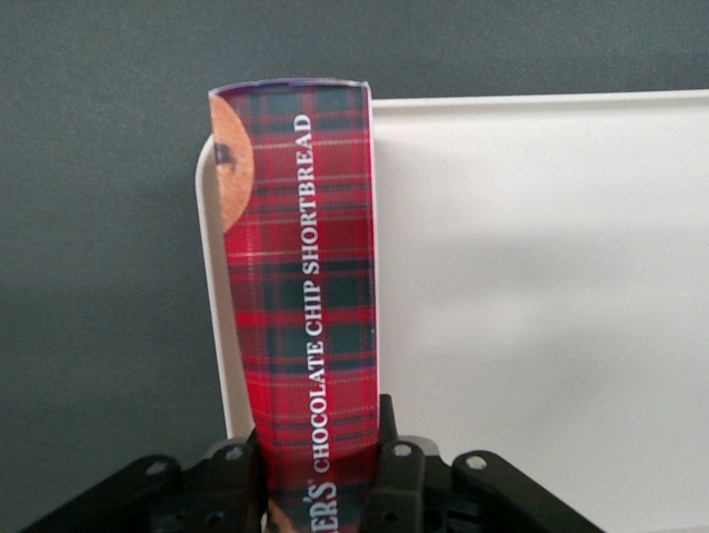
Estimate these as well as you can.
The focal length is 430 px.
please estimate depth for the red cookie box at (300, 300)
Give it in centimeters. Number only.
11.4
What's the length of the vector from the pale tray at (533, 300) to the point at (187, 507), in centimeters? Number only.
18.8
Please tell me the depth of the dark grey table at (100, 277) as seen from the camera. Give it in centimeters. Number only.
20.4
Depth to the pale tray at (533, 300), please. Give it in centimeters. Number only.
22.3
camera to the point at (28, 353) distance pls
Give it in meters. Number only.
0.208
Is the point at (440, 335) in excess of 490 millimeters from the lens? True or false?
False.
